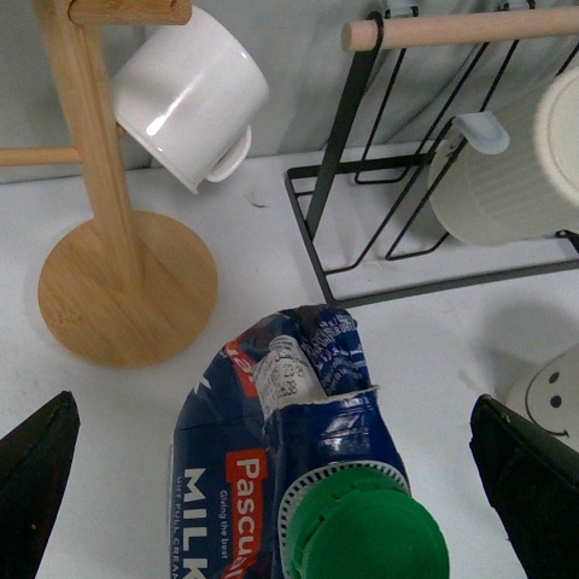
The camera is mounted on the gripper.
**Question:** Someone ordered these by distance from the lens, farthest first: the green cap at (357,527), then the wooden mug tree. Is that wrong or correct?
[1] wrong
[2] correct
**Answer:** [1] wrong

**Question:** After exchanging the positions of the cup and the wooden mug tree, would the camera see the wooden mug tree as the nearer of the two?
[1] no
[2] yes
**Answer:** [2] yes

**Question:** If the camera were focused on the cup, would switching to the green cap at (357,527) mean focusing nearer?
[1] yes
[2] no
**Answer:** [1] yes

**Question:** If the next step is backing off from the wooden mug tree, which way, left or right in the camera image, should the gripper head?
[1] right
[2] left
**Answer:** [1] right

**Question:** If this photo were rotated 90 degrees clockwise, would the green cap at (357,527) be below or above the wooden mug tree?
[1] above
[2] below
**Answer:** [2] below

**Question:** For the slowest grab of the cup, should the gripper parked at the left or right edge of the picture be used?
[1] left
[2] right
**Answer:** [2] right

